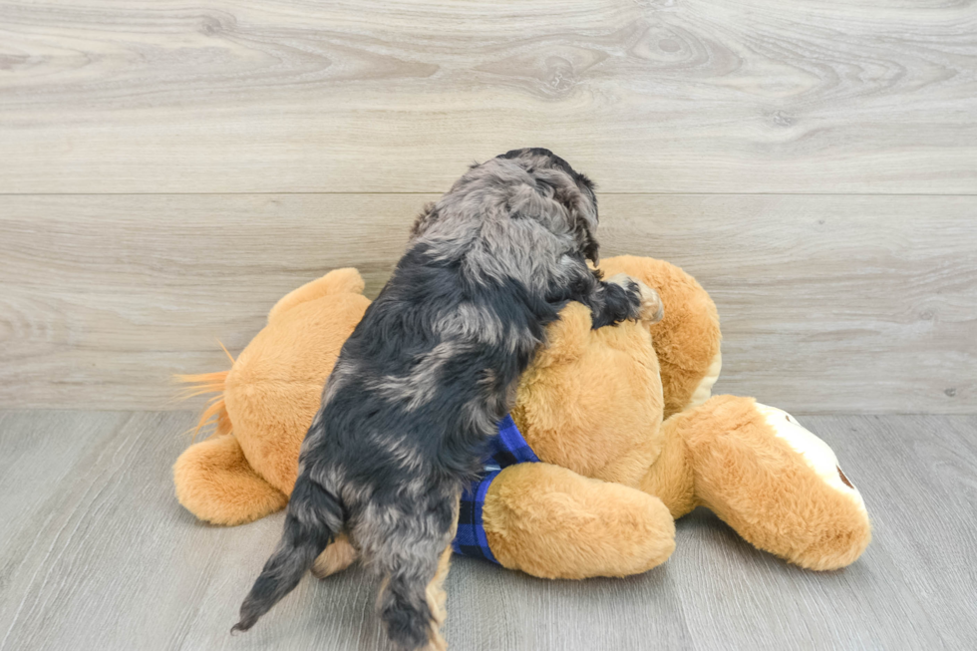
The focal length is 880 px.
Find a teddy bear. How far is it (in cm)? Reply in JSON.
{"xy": [552, 446], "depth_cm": 63.7}
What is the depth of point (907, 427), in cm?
84.9
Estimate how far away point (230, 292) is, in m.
0.832
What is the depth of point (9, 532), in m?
0.716
